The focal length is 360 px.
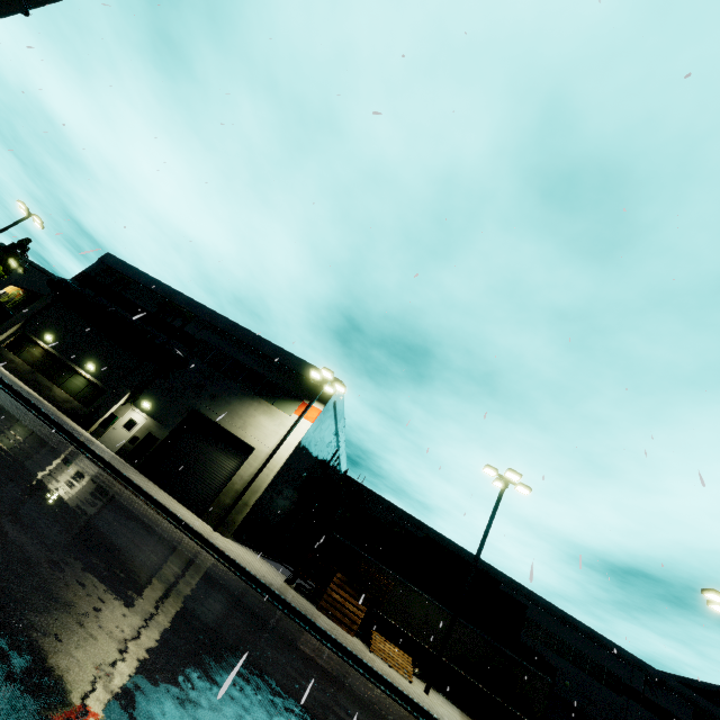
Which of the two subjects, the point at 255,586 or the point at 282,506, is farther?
the point at 282,506

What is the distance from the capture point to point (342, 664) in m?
10.4

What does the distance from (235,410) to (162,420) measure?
4.40 meters

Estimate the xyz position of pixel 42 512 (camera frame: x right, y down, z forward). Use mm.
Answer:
(-4918, 2359, 5570)

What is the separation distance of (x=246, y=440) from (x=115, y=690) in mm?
19282

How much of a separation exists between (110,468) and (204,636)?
38.1 feet

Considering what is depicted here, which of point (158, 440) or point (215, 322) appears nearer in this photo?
point (158, 440)

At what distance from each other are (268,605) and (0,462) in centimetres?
811

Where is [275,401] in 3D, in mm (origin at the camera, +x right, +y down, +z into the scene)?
(-5456, 2638, 23125)

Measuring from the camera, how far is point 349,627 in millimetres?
16391

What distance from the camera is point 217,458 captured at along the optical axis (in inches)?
837

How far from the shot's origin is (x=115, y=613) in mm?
4191

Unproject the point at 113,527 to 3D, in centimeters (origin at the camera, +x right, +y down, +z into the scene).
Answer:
(-513, 347, 748)

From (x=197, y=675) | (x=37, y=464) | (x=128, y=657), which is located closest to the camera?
(x=128, y=657)

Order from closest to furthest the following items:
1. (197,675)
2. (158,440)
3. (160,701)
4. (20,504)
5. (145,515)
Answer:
(160,701), (197,675), (20,504), (145,515), (158,440)

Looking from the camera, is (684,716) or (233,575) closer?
(233,575)

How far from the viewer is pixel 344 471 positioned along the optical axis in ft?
132

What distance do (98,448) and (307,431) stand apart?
1039cm

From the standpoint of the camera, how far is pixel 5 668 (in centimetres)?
246

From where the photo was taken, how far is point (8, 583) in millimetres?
3363

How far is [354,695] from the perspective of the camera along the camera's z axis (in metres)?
8.05

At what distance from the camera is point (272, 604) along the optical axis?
1161 cm

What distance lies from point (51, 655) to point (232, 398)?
20964mm
